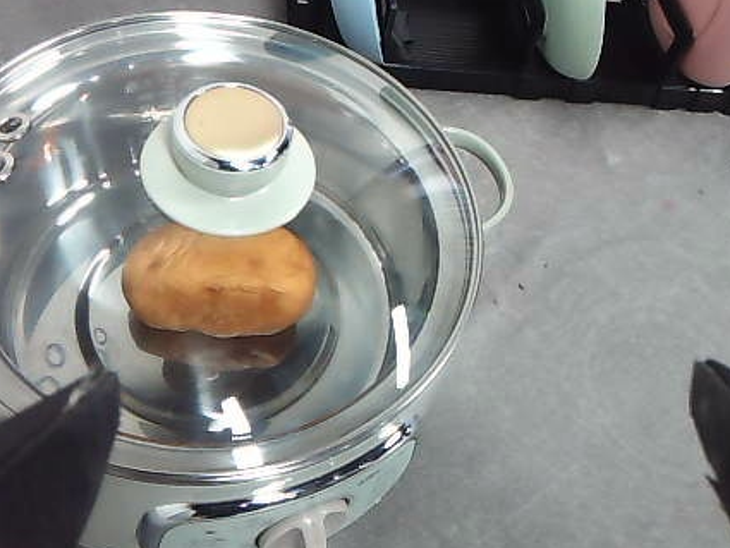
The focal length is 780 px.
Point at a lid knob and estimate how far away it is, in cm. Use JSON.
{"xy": [229, 165], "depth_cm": 29.8}
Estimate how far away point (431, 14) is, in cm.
67.3
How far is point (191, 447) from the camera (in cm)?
29.1
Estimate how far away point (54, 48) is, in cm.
37.6
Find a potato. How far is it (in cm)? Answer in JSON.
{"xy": [191, 280], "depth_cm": 37.2}
